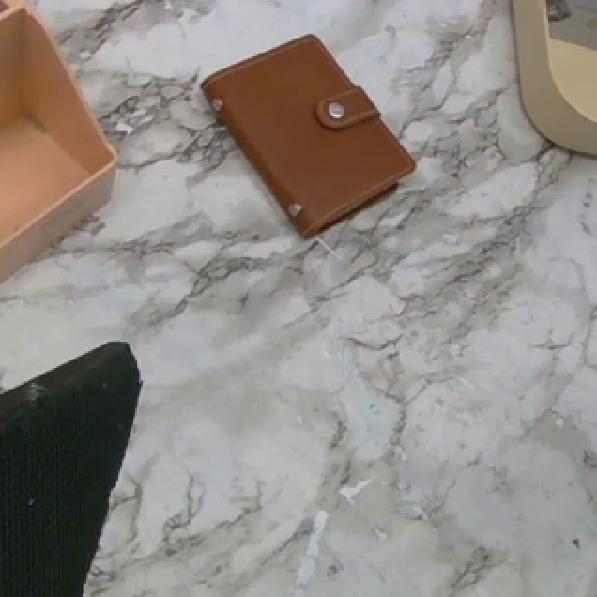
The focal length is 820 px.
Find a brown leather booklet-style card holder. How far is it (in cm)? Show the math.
Location: (301, 117)
Opposite edges: (258, 55), (362, 205)
Apparent span = √((362 − 258)² + (205 − 55)²) = 183 px
Physical span ≈ 10.5 cm
Depth = focal length × physical span ÷ apparent span = 820 × 10.5 ÷ 183 = 47.0 cm
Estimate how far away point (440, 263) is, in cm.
47.5
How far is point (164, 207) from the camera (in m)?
0.42
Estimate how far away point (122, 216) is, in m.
0.41
